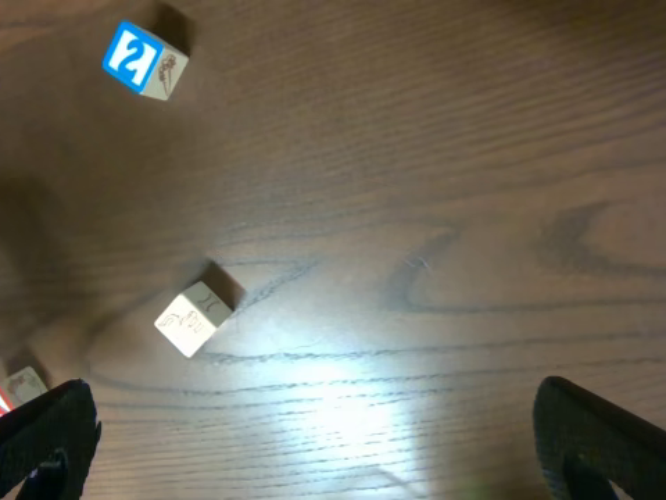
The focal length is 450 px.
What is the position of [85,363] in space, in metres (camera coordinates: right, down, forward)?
(-0.182, 0.083, 0.319)

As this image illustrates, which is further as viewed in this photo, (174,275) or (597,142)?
(174,275)

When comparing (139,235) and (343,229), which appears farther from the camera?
(139,235)

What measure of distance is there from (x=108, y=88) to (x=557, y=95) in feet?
0.862

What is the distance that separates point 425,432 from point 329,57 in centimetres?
23.4

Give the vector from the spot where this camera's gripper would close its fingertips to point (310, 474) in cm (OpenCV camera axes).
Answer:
(-1.0, 11.8, 21.1)

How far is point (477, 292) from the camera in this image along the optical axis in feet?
0.870

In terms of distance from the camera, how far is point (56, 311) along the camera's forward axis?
0.315 meters

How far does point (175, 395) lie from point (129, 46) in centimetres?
22.6

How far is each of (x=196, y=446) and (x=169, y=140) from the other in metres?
0.213

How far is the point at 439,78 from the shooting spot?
24.7 cm

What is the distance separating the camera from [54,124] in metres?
0.287

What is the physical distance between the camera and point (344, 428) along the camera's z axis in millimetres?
295

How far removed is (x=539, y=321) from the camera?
26.3 cm

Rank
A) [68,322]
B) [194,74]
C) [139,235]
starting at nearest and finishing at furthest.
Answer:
1. [194,74]
2. [139,235]
3. [68,322]

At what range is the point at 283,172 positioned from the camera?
0.270 meters

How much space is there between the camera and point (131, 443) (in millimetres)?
326

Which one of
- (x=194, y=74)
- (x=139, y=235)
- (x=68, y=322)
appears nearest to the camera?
(x=194, y=74)

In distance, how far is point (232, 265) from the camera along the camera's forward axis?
11.25 inches

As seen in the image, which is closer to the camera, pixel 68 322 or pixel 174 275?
pixel 174 275

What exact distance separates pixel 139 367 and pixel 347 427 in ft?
0.496

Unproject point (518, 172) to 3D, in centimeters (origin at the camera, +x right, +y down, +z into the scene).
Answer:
(10.0, -4.2, 25.0)

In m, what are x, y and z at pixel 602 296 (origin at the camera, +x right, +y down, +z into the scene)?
(0.148, 0.026, 0.255)

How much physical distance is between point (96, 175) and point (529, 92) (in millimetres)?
267

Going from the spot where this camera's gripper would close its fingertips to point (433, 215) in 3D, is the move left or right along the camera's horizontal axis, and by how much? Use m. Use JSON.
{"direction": "right", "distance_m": 0.063}

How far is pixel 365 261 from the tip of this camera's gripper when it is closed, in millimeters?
181

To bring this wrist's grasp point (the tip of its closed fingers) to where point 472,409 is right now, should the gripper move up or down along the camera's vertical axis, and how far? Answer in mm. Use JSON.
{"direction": "down", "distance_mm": 62}
